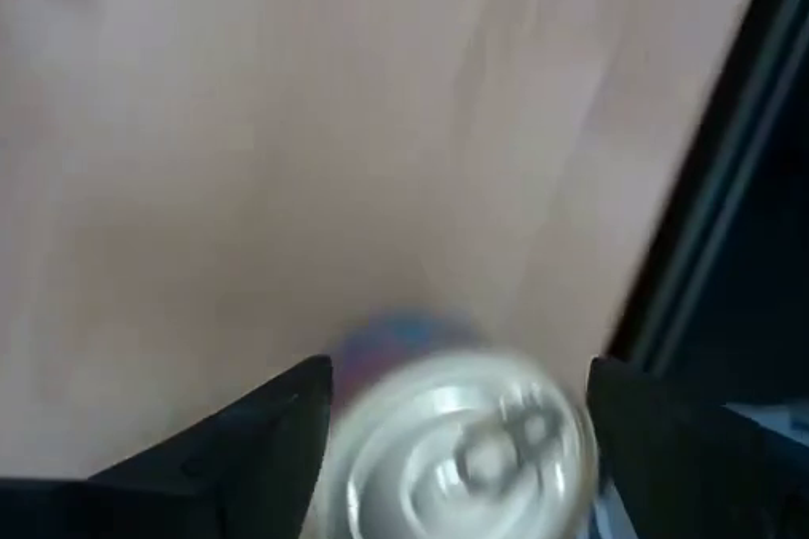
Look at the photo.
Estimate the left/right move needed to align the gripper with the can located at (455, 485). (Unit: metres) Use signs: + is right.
+0.006
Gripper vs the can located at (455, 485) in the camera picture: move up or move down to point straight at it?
down
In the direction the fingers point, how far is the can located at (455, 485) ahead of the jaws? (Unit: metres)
0.022
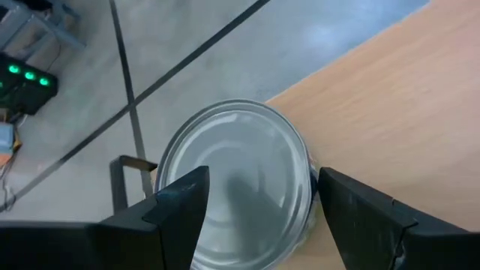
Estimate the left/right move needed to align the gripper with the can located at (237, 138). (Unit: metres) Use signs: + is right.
-0.012
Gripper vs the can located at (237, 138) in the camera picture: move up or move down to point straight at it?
up
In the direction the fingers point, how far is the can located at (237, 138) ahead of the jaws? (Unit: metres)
0.012
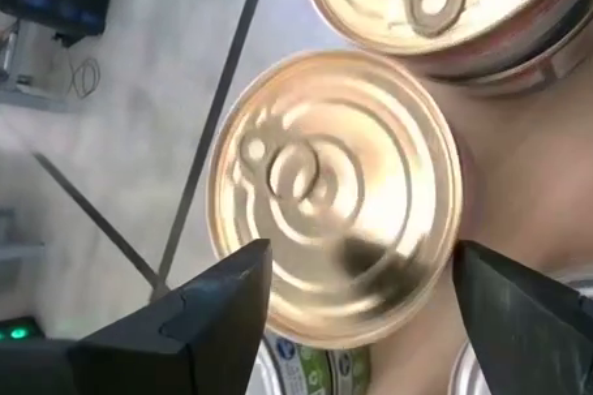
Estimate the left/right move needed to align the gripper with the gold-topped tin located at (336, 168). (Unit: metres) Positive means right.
-0.007
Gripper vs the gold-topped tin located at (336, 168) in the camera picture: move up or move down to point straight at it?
up
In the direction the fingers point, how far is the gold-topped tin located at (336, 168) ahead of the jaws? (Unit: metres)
0.014
